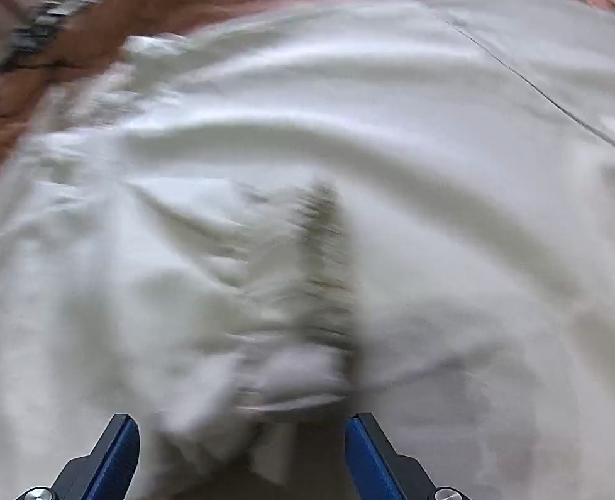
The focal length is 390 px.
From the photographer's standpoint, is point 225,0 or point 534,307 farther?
point 225,0

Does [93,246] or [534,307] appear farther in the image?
[93,246]

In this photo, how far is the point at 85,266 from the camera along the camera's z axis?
232mm

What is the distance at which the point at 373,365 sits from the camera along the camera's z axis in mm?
153

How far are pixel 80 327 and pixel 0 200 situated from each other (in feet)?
0.822

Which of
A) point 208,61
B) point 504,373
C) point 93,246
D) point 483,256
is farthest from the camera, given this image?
point 208,61

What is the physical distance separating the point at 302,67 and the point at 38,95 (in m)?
0.436

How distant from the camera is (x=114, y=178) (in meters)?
0.284

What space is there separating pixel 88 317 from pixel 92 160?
0.584 ft

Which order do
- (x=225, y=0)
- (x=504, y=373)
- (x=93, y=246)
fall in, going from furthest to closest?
(x=225, y=0) → (x=93, y=246) → (x=504, y=373)

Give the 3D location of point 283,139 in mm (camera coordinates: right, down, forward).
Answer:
(-14, -73, 247)

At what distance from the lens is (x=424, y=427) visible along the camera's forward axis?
0.134m

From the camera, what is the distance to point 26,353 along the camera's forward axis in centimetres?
21.0

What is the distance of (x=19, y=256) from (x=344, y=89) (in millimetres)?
299

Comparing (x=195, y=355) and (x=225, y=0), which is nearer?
(x=195, y=355)

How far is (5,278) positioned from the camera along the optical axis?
26.6 centimetres

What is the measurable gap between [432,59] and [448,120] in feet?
0.253

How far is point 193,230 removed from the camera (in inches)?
7.73

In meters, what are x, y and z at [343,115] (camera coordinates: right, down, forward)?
(0.026, -0.089, 0.246)

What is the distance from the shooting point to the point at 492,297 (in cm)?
15.6

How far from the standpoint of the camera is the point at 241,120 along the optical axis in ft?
0.898

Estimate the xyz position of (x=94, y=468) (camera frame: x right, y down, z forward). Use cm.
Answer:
(-5.0, 5.1, 7.2)

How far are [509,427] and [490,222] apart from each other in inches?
3.73
